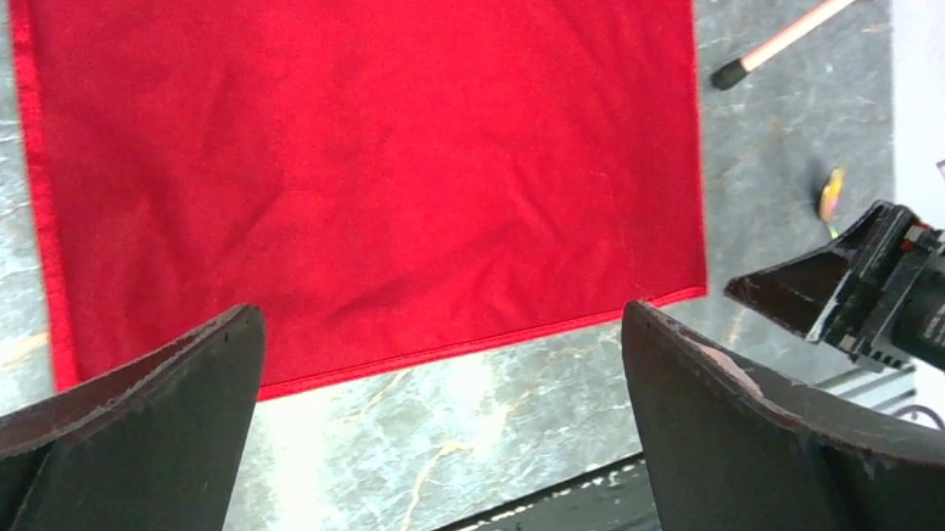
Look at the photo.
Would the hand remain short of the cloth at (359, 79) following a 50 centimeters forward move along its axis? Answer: nope
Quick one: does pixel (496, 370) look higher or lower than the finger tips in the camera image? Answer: lower
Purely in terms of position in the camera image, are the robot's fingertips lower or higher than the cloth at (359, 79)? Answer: lower
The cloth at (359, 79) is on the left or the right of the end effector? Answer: left
